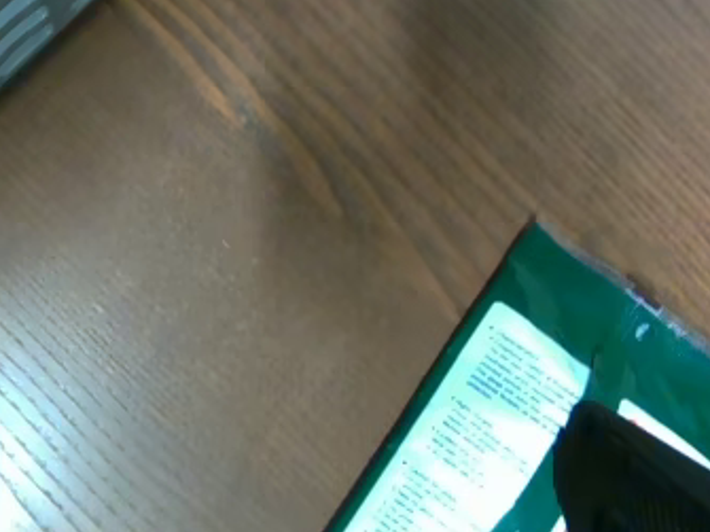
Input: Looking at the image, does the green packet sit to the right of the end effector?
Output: Yep
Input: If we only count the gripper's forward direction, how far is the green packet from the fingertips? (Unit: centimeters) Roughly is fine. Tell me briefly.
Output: 17 centimeters.
